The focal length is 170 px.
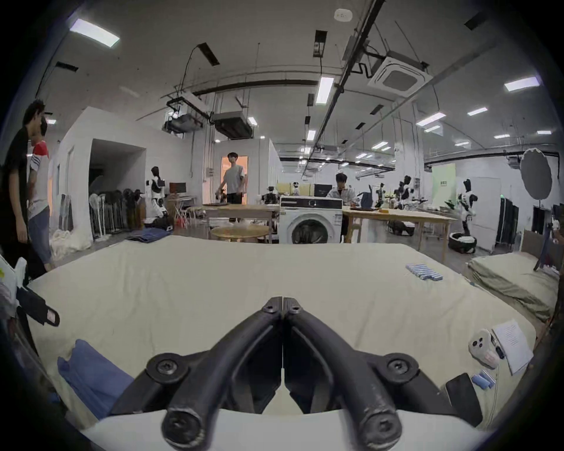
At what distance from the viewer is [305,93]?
5.586 meters

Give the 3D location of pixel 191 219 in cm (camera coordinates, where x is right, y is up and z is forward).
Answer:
(-259.6, 16.6, 438.3)

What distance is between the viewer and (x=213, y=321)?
36.2cm

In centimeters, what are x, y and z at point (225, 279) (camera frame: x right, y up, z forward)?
(-21.2, -20.1, 58.5)

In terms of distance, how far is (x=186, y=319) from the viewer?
34.8cm

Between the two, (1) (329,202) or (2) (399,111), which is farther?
(2) (399,111)

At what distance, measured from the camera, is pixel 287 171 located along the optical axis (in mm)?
8819

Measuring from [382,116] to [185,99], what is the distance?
858.9cm

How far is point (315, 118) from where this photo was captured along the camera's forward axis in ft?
25.428

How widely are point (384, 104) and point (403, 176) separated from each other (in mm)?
3477

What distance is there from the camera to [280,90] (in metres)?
5.398

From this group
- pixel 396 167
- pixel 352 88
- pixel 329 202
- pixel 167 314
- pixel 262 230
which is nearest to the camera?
pixel 167 314

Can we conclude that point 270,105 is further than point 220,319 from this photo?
Yes

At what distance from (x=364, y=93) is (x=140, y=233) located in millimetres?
7936

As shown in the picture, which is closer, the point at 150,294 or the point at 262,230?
the point at 150,294

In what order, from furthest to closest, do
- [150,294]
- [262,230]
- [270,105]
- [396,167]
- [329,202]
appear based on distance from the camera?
[270,105] > [396,167] > [262,230] > [329,202] > [150,294]

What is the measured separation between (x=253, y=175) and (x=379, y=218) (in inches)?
221.75

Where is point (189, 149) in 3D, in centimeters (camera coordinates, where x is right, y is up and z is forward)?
(-365.0, 297.4, 549.0)

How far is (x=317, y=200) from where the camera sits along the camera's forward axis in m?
1.508

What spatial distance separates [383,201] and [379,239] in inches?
120.15

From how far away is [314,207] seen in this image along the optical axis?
151.2 centimetres

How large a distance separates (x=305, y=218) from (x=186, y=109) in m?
5.957

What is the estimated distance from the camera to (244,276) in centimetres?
61.3
